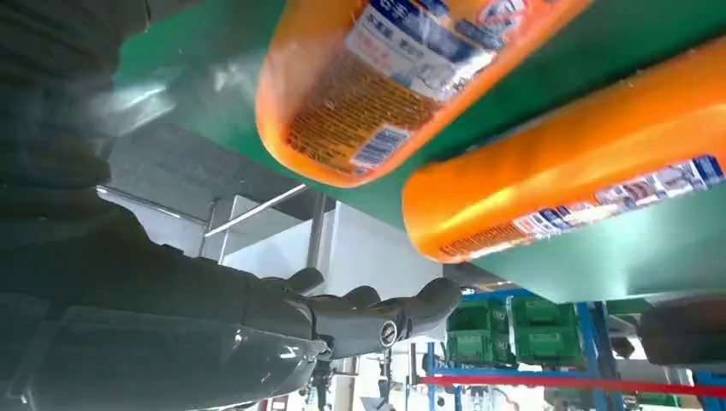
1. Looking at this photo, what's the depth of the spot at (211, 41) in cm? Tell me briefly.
Looks like 20.2 cm.
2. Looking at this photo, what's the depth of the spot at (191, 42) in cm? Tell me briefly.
Looks like 20.4 cm.
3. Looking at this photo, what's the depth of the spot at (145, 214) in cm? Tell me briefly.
Looks like 196.8 cm.
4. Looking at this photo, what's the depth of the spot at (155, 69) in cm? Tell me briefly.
Looks like 22.5 cm.
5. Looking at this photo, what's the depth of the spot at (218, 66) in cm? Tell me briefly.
Looks like 21.7 cm.
